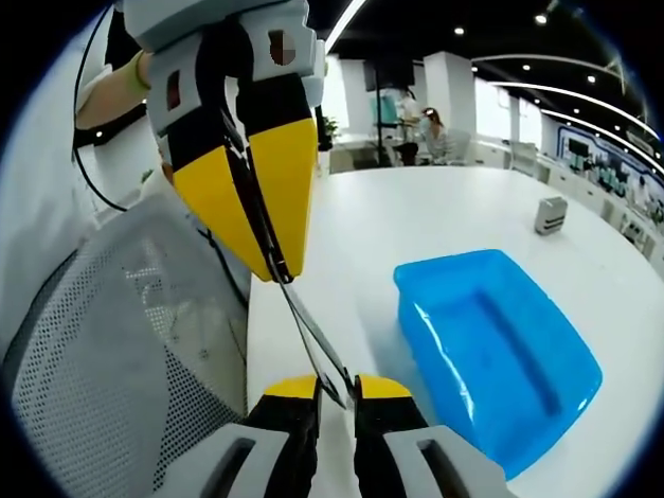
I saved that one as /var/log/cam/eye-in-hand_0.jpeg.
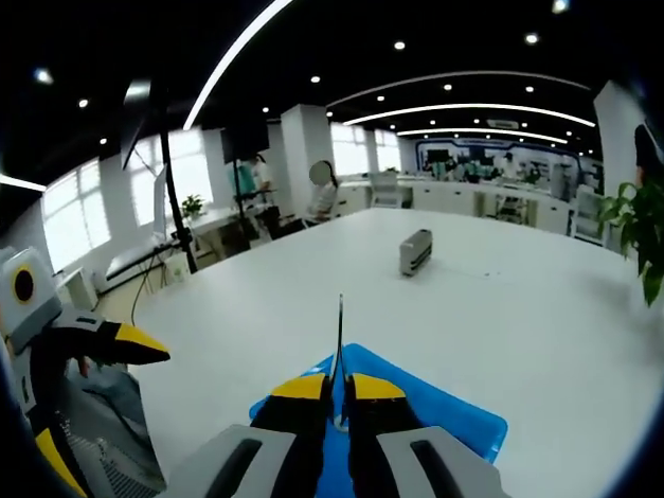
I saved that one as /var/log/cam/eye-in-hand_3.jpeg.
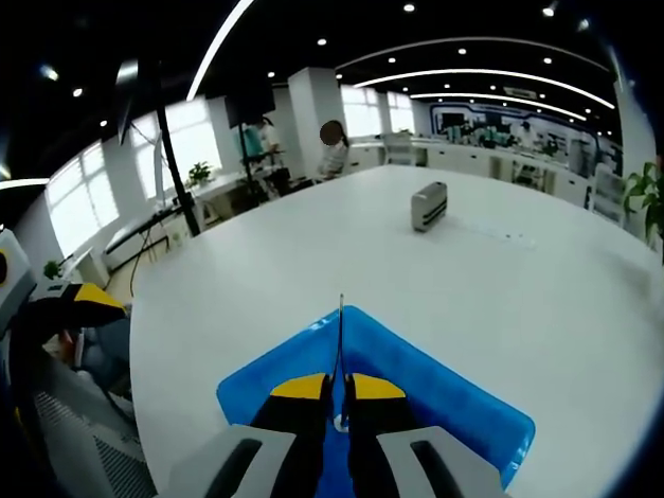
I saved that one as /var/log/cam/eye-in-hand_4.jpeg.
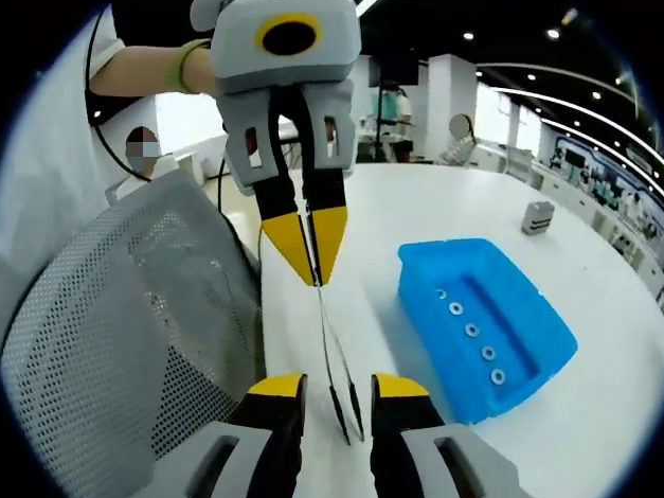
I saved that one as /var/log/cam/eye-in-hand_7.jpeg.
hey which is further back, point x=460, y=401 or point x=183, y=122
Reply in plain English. Probably point x=183, y=122.
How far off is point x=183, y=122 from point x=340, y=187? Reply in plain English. It's about 5.00 m.
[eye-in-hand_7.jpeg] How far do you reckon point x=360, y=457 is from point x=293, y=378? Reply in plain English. The distance is about 0.08 m.
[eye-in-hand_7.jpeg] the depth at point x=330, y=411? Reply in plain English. 0.13 m, roughly.
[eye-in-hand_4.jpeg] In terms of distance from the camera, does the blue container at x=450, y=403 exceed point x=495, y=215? No.
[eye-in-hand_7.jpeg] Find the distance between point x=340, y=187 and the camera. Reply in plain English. 0.13 m from the camera.
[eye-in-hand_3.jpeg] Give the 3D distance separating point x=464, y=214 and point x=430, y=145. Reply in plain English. Just about 4.64 m.
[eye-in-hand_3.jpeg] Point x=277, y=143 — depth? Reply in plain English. Roughly 4.51 m.
